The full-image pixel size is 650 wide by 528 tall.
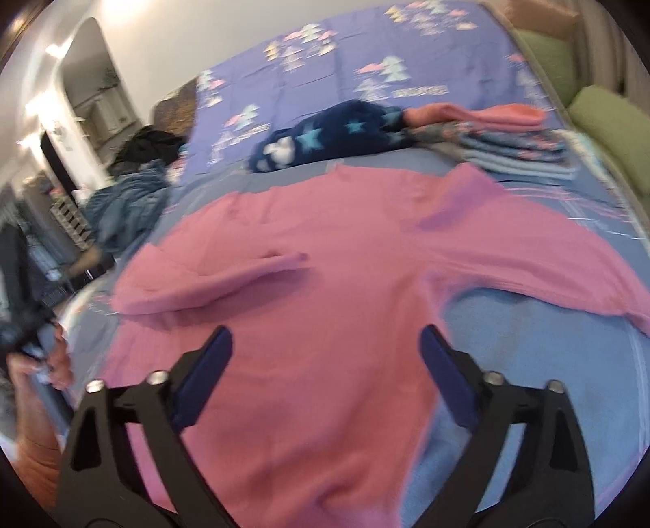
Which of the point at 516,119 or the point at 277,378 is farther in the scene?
the point at 516,119

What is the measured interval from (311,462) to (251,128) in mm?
931

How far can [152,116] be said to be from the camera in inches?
42.20

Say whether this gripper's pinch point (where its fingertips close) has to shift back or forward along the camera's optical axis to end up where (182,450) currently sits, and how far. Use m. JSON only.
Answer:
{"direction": "back", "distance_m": 0.088}

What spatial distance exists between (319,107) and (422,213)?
648 mm

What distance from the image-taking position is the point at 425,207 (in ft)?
0.73

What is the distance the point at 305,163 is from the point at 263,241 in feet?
0.80

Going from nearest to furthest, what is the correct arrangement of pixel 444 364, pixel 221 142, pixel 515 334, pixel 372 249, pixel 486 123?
1. pixel 444 364
2. pixel 515 334
3. pixel 372 249
4. pixel 486 123
5. pixel 221 142

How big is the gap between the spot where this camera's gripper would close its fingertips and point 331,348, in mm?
42

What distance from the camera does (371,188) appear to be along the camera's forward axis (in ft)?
0.91

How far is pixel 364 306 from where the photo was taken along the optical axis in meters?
0.18

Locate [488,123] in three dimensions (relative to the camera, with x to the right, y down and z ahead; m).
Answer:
(0.208, -0.172, 0.235)

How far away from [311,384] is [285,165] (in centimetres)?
43.2

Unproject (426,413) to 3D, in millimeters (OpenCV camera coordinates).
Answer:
(51, 78, 100)

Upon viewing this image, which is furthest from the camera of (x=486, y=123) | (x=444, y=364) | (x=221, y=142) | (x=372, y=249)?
(x=221, y=142)

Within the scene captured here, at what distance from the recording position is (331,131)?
0.38 metres

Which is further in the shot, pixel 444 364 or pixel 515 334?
pixel 515 334

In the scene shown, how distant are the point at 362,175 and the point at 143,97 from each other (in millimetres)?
1842

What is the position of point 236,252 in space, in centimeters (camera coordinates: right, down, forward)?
(-10.0, -0.6, 26.9)

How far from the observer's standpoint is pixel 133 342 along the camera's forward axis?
8.74 inches

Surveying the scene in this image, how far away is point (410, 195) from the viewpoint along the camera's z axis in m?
0.25

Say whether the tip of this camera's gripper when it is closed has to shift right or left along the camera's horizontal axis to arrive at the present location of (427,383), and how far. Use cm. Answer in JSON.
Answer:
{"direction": "right", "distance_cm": 5.4}

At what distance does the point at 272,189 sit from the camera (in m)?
0.35

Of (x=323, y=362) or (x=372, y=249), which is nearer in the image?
(x=323, y=362)

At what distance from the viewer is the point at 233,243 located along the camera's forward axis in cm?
28.3

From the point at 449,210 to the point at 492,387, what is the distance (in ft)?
0.59

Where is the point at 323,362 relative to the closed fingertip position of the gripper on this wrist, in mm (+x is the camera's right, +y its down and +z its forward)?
(-3, 33, 28)
